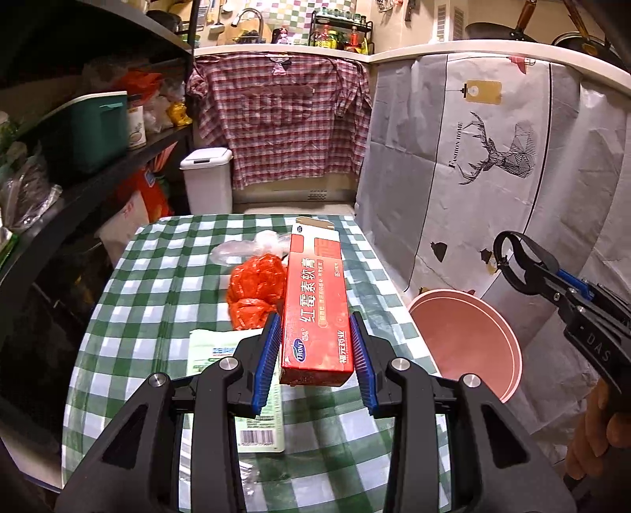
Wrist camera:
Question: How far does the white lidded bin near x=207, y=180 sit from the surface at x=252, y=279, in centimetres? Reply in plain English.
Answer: Measured in 3D, the distance from the surface at x=252, y=279 to the white lidded bin near x=207, y=180 is 73.3 cm.

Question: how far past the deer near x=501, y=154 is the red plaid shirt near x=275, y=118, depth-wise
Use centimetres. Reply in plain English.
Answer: The additional distance from the camera to the red plaid shirt near x=275, y=118, beyond the deer near x=501, y=154, is 57.0 cm.

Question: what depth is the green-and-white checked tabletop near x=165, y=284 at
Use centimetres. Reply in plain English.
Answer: Relative to the camera, the green-and-white checked tabletop near x=165, y=284 sits at a depth of 32.3 cm.

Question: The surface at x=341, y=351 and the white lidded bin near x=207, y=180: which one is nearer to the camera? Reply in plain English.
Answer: Between the surface at x=341, y=351 and the white lidded bin near x=207, y=180, the one closer to the camera is the surface at x=341, y=351.

